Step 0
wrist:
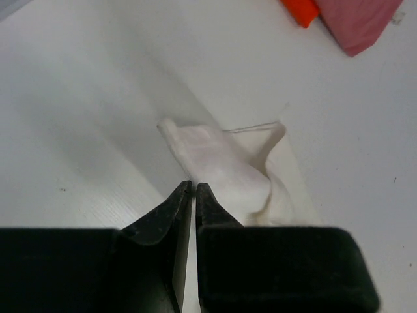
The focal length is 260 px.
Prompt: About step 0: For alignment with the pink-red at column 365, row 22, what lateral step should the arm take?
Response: 21.7 centimetres to the right

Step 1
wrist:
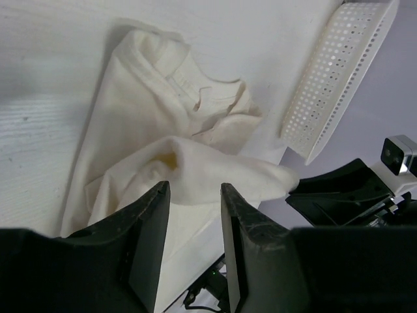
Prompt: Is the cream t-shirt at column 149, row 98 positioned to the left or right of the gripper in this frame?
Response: left

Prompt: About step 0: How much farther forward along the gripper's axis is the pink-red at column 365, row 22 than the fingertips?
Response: 27.1 centimetres

